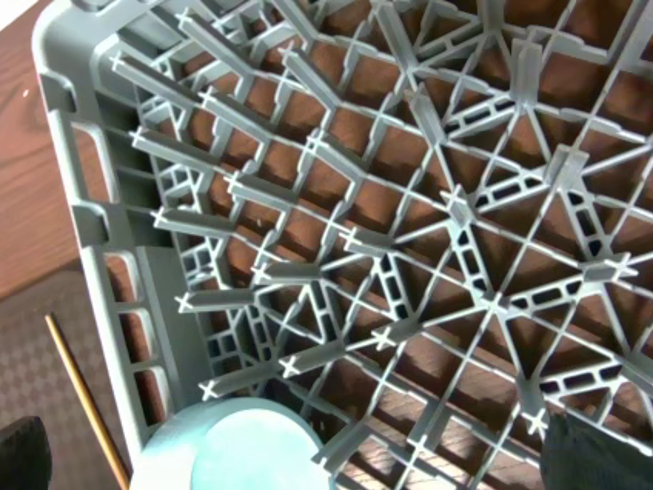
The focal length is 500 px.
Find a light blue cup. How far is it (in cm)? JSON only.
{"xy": [231, 487], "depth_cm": 25.7}
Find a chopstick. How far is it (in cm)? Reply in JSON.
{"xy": [83, 395], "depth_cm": 42.0}
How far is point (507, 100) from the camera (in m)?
0.292
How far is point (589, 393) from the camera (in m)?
0.278
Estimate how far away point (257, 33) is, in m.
0.364
